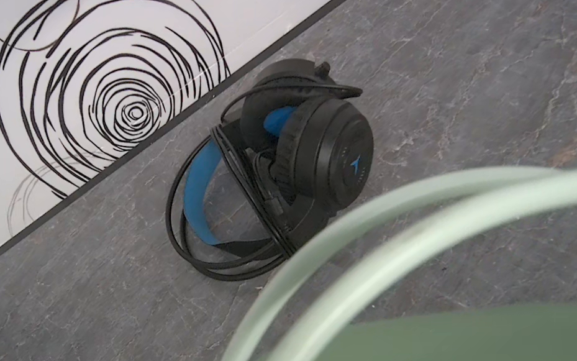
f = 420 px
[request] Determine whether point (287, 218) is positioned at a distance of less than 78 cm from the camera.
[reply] yes
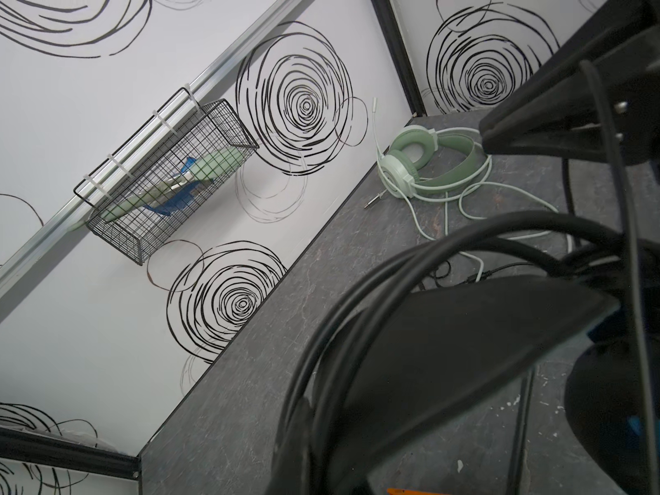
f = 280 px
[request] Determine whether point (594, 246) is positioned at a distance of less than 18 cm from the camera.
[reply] yes
